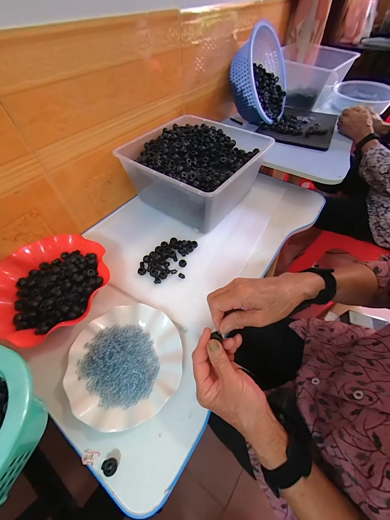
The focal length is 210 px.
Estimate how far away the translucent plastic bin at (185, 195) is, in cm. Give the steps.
Opposite edges: (117, 148), (235, 207)
Physical size ≈ 36.3 cm
Size in the image = √((235 - 117)² + (207 - 148)²) = 132 px
Distance = focal length × physical size / size in the image = 210 × 36.3 / 132 = 57.7 cm
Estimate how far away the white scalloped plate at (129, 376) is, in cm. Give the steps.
Opposite edges: (122, 306), (122, 431)
Physical size ≈ 21.1 cm
Size in the image = 431 - 306 = 125 px
Distance = focal length × physical size / size in the image = 210 × 21.1 / 125 = 35.4 cm
